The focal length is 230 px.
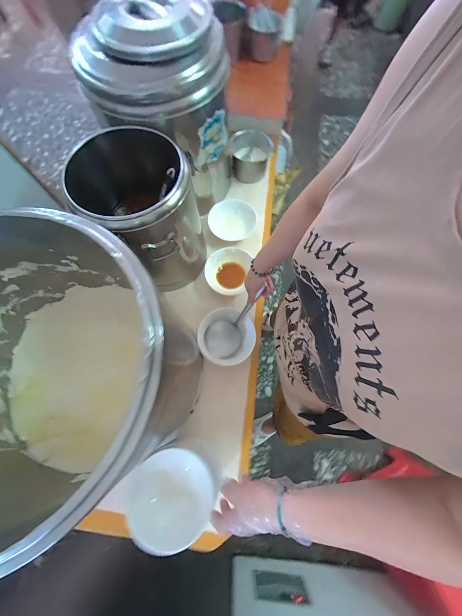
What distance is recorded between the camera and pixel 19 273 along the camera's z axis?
447 mm

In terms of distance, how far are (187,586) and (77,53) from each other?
1.580 meters

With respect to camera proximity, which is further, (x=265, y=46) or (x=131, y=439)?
(x=265, y=46)

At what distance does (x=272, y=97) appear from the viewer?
1.092m

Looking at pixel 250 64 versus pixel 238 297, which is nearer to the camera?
pixel 238 297

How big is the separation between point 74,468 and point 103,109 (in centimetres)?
79.3

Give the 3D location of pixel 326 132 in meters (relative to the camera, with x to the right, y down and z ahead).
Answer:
(0.782, -1.422, 1.884)

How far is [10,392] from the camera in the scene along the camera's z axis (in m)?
0.522

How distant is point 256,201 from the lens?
957 millimetres

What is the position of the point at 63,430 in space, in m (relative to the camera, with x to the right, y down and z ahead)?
(-0.350, 0.256, 0.491)

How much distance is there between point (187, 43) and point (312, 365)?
2.255 ft

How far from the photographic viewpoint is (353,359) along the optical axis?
211mm

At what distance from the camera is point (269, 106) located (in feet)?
3.631

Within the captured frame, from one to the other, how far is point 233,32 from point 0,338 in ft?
4.017

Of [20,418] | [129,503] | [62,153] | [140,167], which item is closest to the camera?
[129,503]

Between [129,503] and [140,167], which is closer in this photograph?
[129,503]

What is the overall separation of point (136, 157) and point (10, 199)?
1.022 meters

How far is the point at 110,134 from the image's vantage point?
0.550 meters

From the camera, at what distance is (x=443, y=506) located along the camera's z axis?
235 millimetres

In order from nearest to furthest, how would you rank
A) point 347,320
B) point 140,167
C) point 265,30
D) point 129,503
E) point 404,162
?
point 404,162, point 347,320, point 129,503, point 140,167, point 265,30

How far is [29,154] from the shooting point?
1.887m

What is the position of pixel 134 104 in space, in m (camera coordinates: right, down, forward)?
(-0.216, -0.456, 0.527)

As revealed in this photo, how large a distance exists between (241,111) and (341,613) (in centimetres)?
199.0
